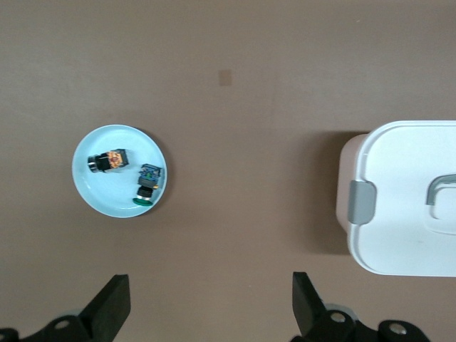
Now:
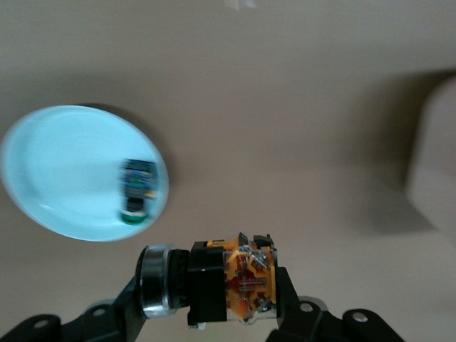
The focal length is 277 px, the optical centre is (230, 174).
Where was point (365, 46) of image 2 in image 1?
[299, 112]
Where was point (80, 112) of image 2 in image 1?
[126, 130]
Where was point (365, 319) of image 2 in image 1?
on the gripper
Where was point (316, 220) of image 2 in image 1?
[270, 230]
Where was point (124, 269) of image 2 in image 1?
[125, 248]
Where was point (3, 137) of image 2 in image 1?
[78, 140]
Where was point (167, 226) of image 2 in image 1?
[162, 217]
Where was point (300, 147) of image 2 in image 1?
[258, 171]
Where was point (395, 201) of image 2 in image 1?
[330, 224]
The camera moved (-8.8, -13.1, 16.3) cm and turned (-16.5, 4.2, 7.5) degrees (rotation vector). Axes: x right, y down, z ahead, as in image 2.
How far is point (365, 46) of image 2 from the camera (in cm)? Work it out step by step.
In image 1: (299, 112)
Lens distortion: small
Without the rotation = (299, 112) rotated by (16.5, -4.2, -7.5) degrees = (270, 13)
Parallax in x = 270 − 365 = -95 px
Pixels from centre = 270 − 230 = 40 px
Depth = (focal length × move right − pixels from centre × move ahead) ÷ parallax = (277 × (-8.8) − 40 × 16.3) ÷ (-95) = (-2437.6 − 652) ÷ (-95) = -3089.6 ÷ (-95) = 32.5 cm
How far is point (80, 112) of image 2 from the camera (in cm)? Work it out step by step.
In image 1: (126, 130)
Lens distortion: small
Without the rotation = (126, 130) rotated by (16.5, -4.2, -7.5) degrees = (80, 57)
Parallax in y = 57 − 112 = -55 px
Pixels from centre = 57 − 174 = -117 px
Depth = (focal length × move down − pixels from centre × move ahead) ÷ parallax = (277 × (-13.1) − (-117) × 16.3) ÷ (-55) = (-3628.7 − (-1907.1)) ÷ (-55) = -1721.6 ÷ (-55) = 31.3 cm
